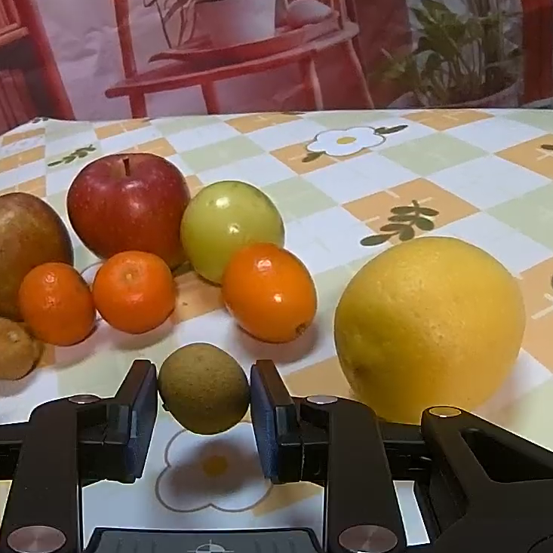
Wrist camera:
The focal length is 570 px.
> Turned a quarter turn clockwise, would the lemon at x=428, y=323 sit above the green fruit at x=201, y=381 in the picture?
no
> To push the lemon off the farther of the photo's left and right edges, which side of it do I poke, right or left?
right
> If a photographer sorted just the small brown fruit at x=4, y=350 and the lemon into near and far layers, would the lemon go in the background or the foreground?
the foreground
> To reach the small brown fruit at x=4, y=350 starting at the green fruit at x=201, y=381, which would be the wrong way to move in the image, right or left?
right
